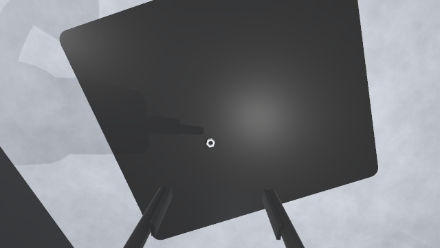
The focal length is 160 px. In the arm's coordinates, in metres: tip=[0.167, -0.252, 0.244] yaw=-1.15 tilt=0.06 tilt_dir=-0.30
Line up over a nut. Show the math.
Nut: pixel (209, 145)
Going straight down, the gripper lands at: (215, 138)
Offset right in the image ≈ -0.011 m
Offset up in the image ≈ -0.010 m
Image right, in the arm's axes = (cos(yaw), sin(yaw)) = (cos(-1.15), sin(-1.15)) = (0.408, -0.913)
Image up, in the arm's axes = (-sin(yaw), cos(yaw)) = (0.913, 0.408)
Move = offset right * image right + offset up * image up = -0.011 * (0.408, -0.913) + (-0.010) * (0.913, 0.408) = (-0.014, 0.006) m
Target = tip + move = (0.167, -0.252) + (-0.014, 0.006) = (0.153, -0.246) m
Distance to move = sqrt((-0.014)^2 + 0.006^2) = 0.015 m
Lined up before moving (within 0.02 m)? 0.015 < 0.02, so yes
